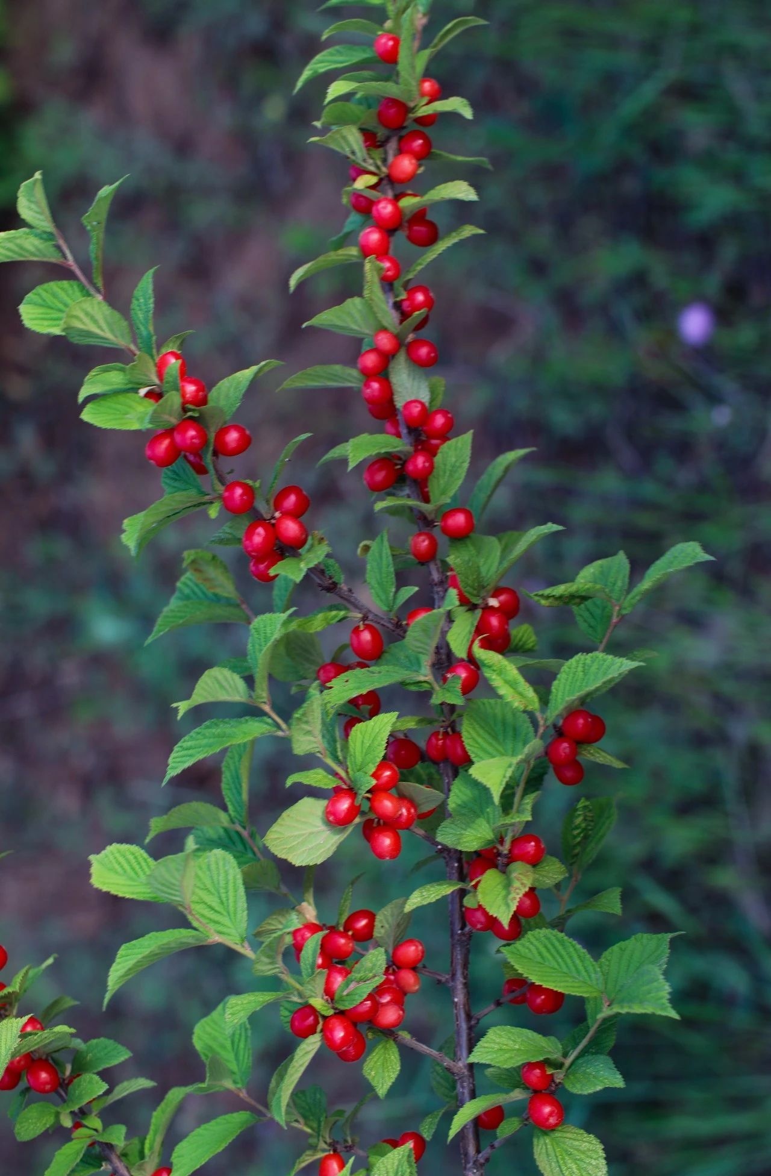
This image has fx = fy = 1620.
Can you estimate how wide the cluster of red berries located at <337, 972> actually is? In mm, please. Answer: Something like 37 mm.
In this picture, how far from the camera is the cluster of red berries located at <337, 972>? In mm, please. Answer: That's 469 mm.
